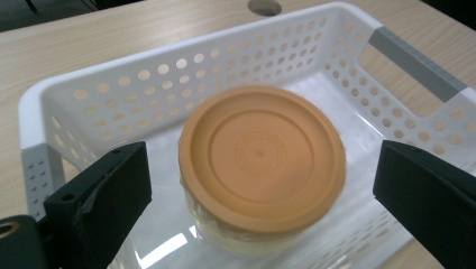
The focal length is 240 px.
Input: How much is the width of the orange round plastic lid?
A. 1 centimeter
B. 2 centimeters
C. 4 centimeters
D. 8 centimeters
Output: D. 8 centimeters
Input: Could you check which is nearer to the camera, the white basket or the orange round plastic lid?
A. the orange round plastic lid
B. the white basket
Output: A. the orange round plastic lid
Input: Can you estimate how far the white basket @ (125, 101) is from the orange round plastic lid @ (262, 155)?
A. 32 centimeters
B. 12 centimeters
C. 19 centimeters
Output: B. 12 centimeters
